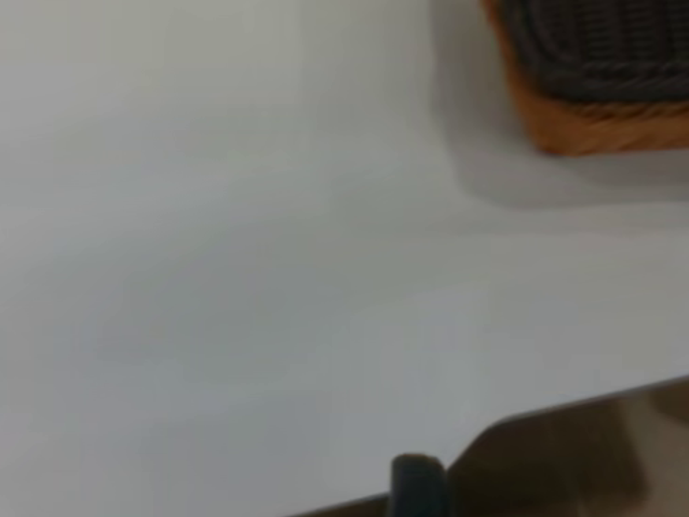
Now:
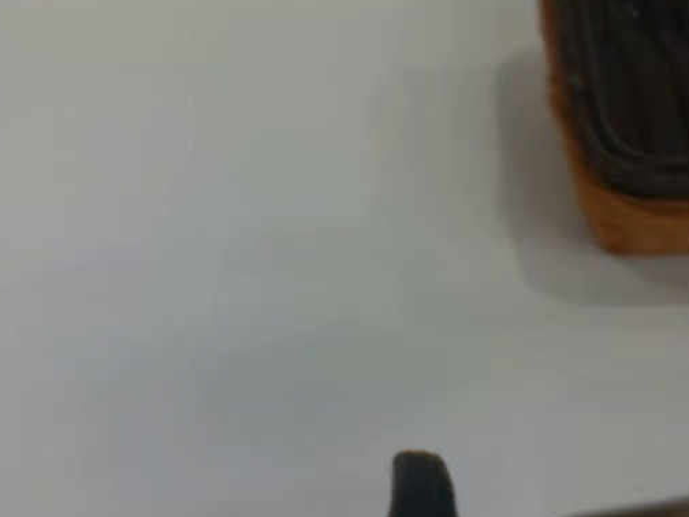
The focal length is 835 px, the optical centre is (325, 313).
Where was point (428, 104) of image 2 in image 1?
out of view
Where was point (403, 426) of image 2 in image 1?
[345, 340]
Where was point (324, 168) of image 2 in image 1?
[252, 73]
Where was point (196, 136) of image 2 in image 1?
[112, 40]
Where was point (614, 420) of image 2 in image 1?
[549, 323]
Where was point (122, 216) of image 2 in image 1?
[40, 133]
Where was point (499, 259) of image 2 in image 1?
[435, 164]
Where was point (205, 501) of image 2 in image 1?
[151, 425]
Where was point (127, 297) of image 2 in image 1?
[53, 220]
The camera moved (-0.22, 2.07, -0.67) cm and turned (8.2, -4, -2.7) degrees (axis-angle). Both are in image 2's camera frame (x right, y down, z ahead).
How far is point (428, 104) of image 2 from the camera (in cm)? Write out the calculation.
Same point in image 1: out of view, so can't triangulate
Depth ≈ 58.9 cm
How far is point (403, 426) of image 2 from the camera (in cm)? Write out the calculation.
Same point in image 1: (345, 340)
Lens distortion: small
Corrected for the turn = (345, 340) rotated by (-8.2, 4, 2.7) degrees = (400, 464)
Shift in y = 464 − 426 = 38 px
Pixels from centre = 464 − 313 = 151 px
Depth = (focal length × move down − pixels from centre × move ahead) ÷ shift = (835 × 2.07 − 151 × (-0.67)) ÷ 38 = (1728.45 − (-101.17)) ÷ 38 = 1829.62 ÷ 38 = 48.1 cm
